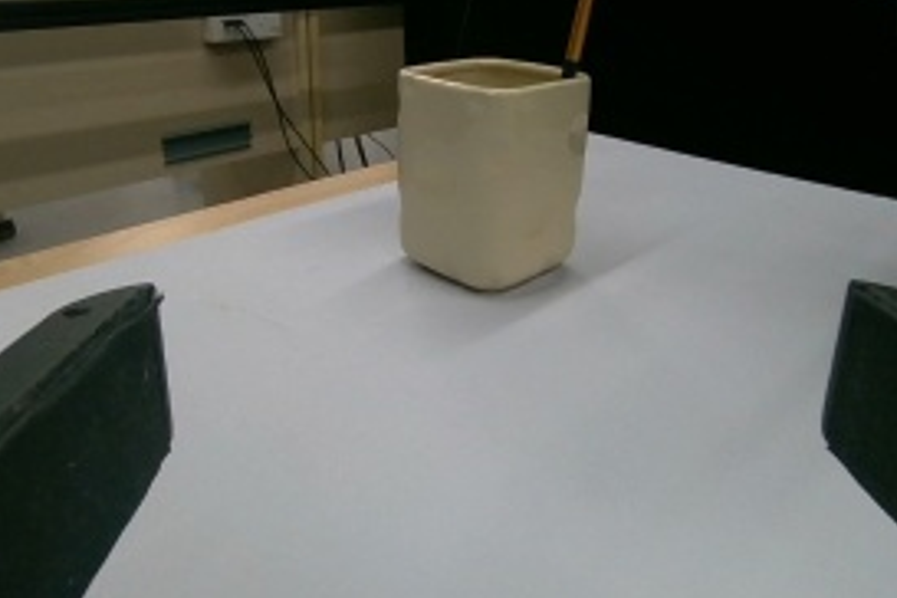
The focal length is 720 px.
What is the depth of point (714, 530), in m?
0.227
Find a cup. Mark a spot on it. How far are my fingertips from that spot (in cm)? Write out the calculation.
Where the fingertips would meet: pixel (478, 317), depth ≈ 11.4 cm
Cup: pixel (491, 113), depth ≈ 33.2 cm
Forward = object depth - fingertip depth = 33.2 - 11.4 = 21.8 cm
Right of the fingertips ≈ 2.4 cm
Down from the fingertips ≈ -8.0 cm
Total distance = sqrt(forward^2 + right^2 + down^2) = sqrt(21.8^2 + 2.4^2 + (-8.0)^2) = 23.3 cm
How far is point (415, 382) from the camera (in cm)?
30.4
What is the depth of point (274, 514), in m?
0.233
